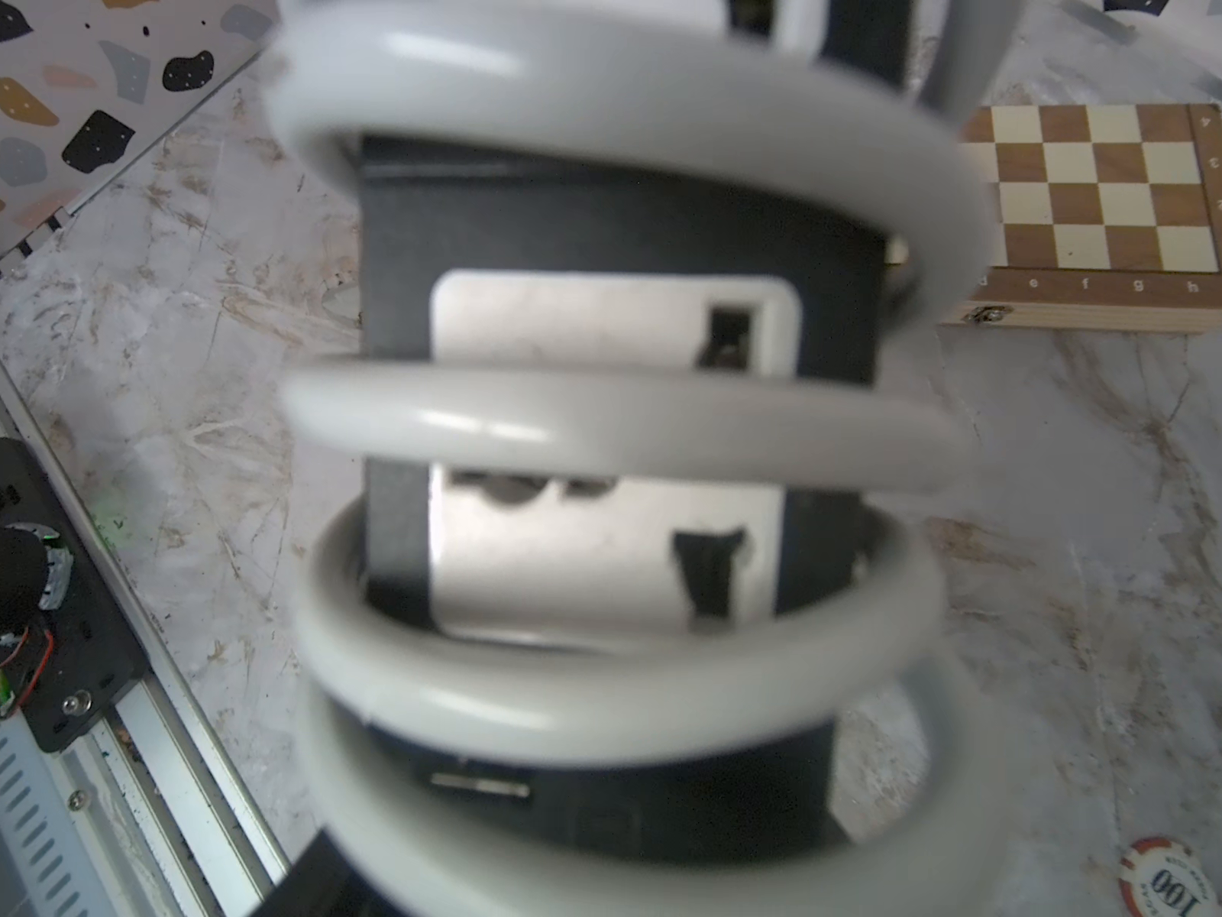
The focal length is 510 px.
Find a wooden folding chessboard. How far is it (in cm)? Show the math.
Position in the image: (1122, 240)
Edge pixels: (1104, 105), (1104, 328)
Apparent span = 328 - 105 = 223 px
True span ≈ 12.4 cm
Depth = focal length × true span / apparent span = 510 × 12.4 / 223 = 28.4 cm
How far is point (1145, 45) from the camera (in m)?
0.338
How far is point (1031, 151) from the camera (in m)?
0.296
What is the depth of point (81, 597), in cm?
32.4
